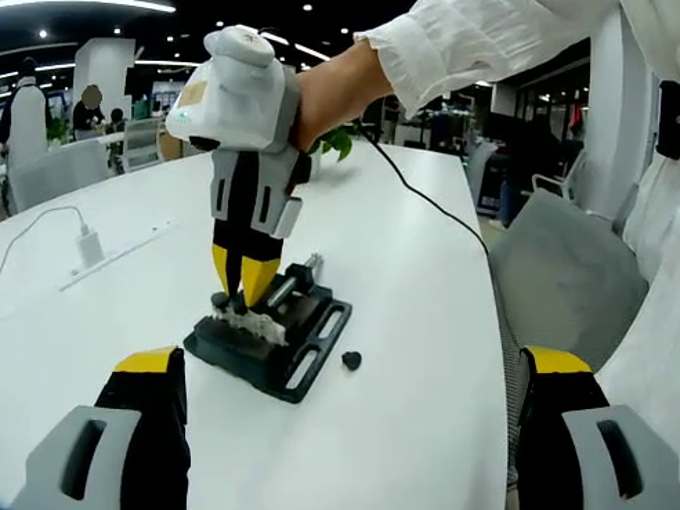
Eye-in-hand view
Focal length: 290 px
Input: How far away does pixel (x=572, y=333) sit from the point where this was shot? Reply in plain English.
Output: Looks like 9.6 inches.
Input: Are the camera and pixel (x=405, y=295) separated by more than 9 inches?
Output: yes
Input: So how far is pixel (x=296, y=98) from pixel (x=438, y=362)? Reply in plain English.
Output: Close to 10.8 inches.
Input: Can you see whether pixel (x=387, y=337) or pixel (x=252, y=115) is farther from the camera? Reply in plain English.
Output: Pixel (x=387, y=337) is more distant.
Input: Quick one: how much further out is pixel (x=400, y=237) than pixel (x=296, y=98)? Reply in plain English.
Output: Looks like 14.8 inches.
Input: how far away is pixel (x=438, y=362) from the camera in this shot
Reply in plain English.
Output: Roughly 11.0 inches from the viewpoint.
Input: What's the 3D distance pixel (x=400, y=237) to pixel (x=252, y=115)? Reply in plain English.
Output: They're about 17.2 inches apart.
